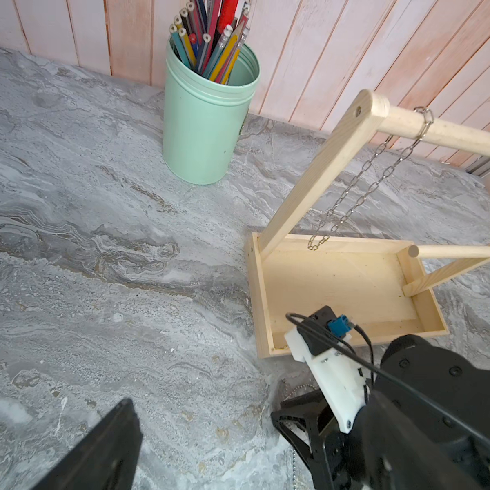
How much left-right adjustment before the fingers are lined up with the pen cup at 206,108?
4.9 centimeters to the left
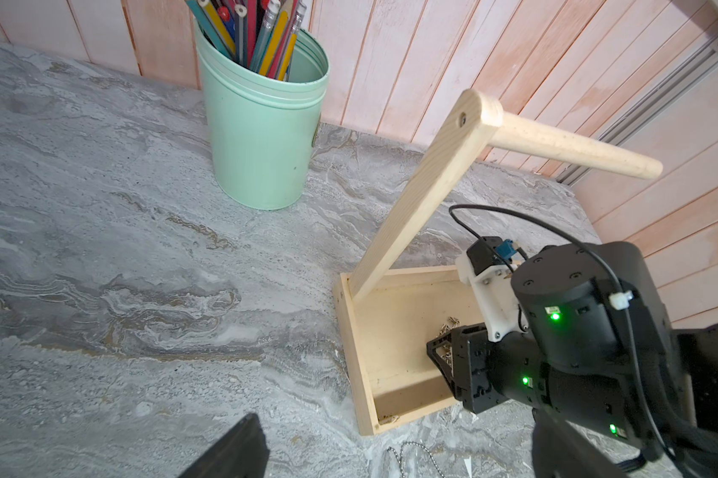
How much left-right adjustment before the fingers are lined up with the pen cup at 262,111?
11.6 centimeters to the left
